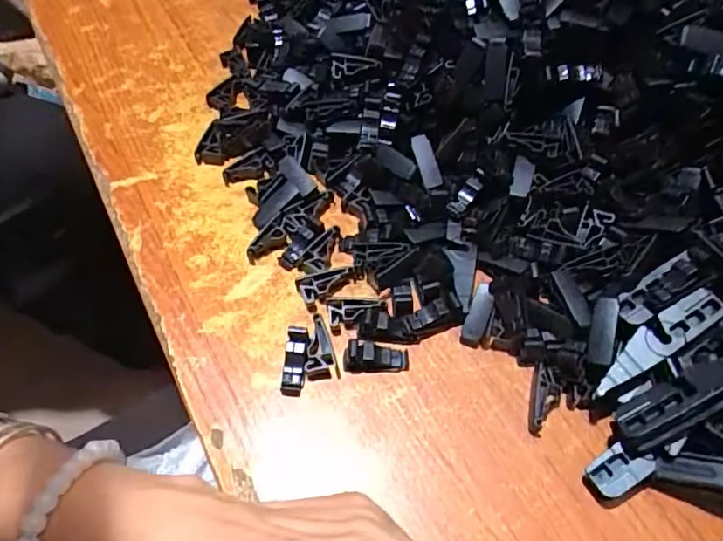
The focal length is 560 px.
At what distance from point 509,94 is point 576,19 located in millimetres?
49

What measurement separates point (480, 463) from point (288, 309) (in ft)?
0.384

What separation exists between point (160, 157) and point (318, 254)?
123 millimetres

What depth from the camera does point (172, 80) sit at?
37.5 centimetres

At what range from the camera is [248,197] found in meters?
0.320

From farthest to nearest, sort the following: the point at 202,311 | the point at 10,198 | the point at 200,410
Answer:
the point at 10,198
the point at 202,311
the point at 200,410

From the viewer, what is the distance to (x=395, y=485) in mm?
241

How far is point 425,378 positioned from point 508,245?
0.081m

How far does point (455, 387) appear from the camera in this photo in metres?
0.264

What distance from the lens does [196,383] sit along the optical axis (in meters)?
0.266

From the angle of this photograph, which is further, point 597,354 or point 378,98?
point 378,98

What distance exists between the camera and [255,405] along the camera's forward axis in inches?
10.22

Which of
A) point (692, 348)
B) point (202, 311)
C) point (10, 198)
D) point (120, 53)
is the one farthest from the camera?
point (10, 198)

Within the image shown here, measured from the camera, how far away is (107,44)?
15.50 inches

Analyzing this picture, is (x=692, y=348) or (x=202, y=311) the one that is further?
(x=202, y=311)

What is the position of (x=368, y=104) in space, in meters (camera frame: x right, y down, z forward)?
(0.004, -0.094, 0.318)

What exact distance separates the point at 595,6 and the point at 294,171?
0.580ft

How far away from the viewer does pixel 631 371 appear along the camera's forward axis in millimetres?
237

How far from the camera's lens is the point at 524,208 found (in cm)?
28.6

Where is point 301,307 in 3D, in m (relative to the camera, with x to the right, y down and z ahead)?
(-0.030, 0.019, 0.285)

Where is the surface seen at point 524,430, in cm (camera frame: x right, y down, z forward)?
(7.3, 7.2, 25.3)

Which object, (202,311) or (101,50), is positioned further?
(101,50)

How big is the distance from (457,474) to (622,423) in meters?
0.071
